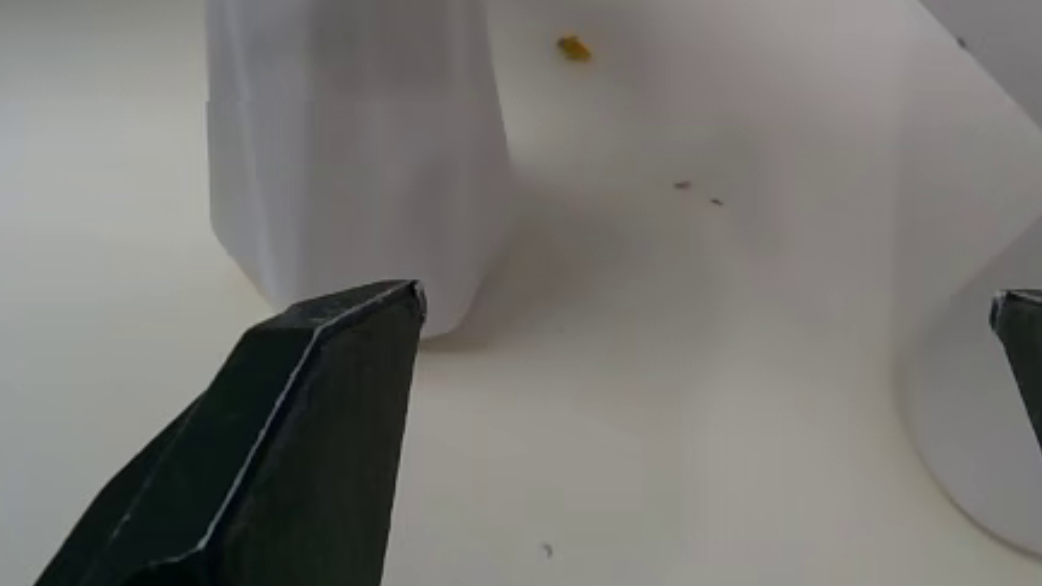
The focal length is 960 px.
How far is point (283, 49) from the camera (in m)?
0.186
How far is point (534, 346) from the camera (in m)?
0.271
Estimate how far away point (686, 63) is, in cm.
35.5
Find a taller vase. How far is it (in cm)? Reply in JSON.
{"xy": [360, 170], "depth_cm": 20.8}
